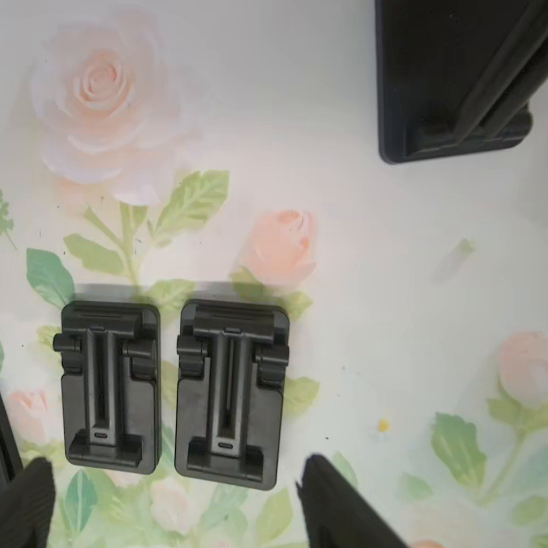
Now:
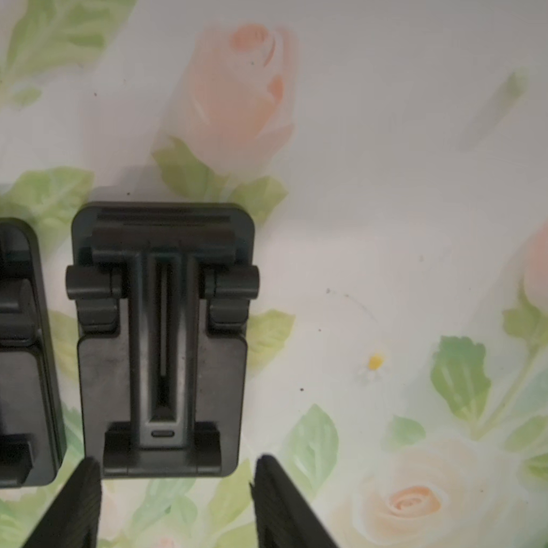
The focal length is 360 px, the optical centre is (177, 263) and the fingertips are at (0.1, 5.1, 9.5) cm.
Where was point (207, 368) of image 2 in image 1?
[256, 408]
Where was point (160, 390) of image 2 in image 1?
[225, 419]
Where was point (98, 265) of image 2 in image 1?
[195, 336]
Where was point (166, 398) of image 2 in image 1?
[229, 424]
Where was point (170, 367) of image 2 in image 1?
[232, 404]
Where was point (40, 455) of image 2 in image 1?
[147, 451]
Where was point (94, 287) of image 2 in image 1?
[192, 349]
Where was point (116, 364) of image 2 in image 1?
[200, 397]
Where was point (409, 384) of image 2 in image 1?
[413, 447]
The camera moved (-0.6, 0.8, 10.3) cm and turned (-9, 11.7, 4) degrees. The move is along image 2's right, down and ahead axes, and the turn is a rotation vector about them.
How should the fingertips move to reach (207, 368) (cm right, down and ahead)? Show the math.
In image 1: (256, 408)
Lens distortion: small, but non-square pixels can throw off triangulation
Depth ≈ 15.3 cm
Right of the camera ≈ 1.3 cm
Down from the camera ≈ 4.1 cm
From the fingertips = (right, down, depth) - fingertips = (1.3, 4.1, 15.3) - (0.1, 5.1, 9.5) = (1.2, -1.0, 5.8) cm
Would closing now pinch that exact spot? no
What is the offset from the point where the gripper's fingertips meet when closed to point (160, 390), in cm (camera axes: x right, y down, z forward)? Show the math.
In image 1: (225, 419)
Lens distortion: small, but non-square pixels can throw off triangulation
Depth ≈ 14.9 cm
Right of the camera ≈ -0.7 cm
Down from the camera ≈ 4.9 cm
From the fingertips = (right, down, depth) - fingertips = (-0.7, 4.9, 14.9) - (0.1, 5.1, 9.5) = (-0.8, -0.2, 5.4) cm
Would closing now pinch that exact spot? no
